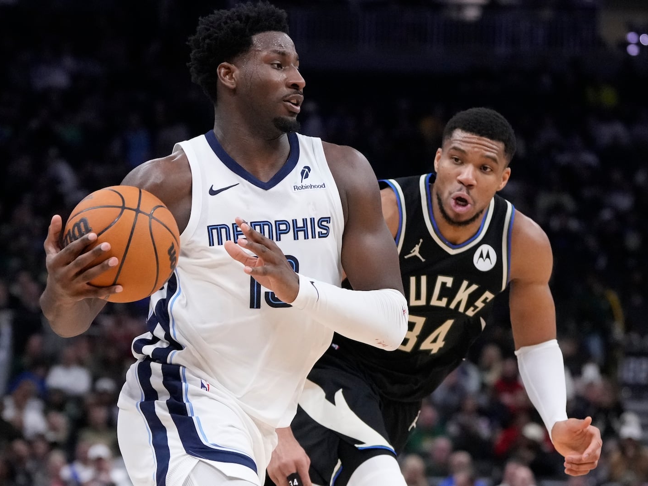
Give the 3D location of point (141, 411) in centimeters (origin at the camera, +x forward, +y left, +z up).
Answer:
(365, 67, -62)

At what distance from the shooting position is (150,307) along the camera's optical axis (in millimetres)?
3943

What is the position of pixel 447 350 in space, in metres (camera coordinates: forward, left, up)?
(5.06, -0.62, -0.54)

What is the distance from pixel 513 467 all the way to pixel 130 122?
9365mm

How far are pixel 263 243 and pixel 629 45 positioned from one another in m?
17.6

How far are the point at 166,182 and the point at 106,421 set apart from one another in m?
7.52

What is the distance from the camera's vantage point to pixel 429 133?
17.6 meters

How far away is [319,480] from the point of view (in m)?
4.55

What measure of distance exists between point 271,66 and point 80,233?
1.03 m

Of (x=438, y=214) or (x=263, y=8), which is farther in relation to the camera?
(x=438, y=214)

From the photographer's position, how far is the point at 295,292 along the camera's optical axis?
3.39 metres

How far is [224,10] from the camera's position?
13.1ft

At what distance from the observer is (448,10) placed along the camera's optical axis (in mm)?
20127

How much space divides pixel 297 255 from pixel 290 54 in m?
0.78

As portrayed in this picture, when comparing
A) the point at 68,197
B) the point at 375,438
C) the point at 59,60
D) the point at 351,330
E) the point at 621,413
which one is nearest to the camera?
the point at 351,330

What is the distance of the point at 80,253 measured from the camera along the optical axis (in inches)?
129

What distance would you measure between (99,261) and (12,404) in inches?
322

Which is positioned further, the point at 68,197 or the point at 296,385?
the point at 68,197

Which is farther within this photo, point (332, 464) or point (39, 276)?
point (39, 276)

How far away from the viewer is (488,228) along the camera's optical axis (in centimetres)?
493

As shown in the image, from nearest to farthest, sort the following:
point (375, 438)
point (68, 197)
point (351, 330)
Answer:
point (351, 330) → point (375, 438) → point (68, 197)

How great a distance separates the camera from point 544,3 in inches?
794

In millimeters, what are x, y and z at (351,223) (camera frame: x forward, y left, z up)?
(3886, -108, 77)
